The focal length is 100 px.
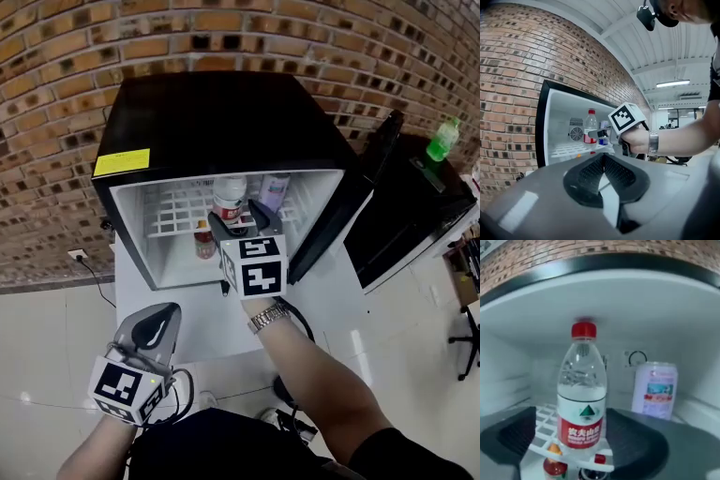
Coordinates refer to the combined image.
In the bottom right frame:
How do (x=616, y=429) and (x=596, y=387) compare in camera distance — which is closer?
(x=616, y=429)

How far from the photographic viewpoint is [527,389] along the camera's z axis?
0.797 feet

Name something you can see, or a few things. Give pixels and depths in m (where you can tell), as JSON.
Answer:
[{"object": "clear water bottle", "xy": [582, 393]}, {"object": "pale can", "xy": [654, 389], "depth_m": 0.105}]

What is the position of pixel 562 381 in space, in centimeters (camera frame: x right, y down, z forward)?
(-4.1, 2.5, 11.0)

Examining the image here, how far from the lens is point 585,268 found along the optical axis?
0.065 metres

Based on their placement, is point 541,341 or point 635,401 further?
point 541,341

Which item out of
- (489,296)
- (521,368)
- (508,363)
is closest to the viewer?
(489,296)

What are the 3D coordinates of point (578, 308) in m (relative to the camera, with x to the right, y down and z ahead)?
(-0.020, -0.055, 0.102)

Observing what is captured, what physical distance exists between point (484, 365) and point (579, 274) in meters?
0.214

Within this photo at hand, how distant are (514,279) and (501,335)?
144 mm

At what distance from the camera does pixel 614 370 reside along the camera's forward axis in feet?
0.880

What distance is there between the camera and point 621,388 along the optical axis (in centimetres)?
26.6

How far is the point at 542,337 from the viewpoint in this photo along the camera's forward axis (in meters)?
0.207

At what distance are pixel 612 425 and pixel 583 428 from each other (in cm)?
3.9

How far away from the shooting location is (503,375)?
0.160 m

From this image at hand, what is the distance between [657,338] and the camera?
0.663ft

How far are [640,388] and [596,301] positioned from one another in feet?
0.331

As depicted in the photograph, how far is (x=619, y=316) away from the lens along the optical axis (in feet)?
0.405
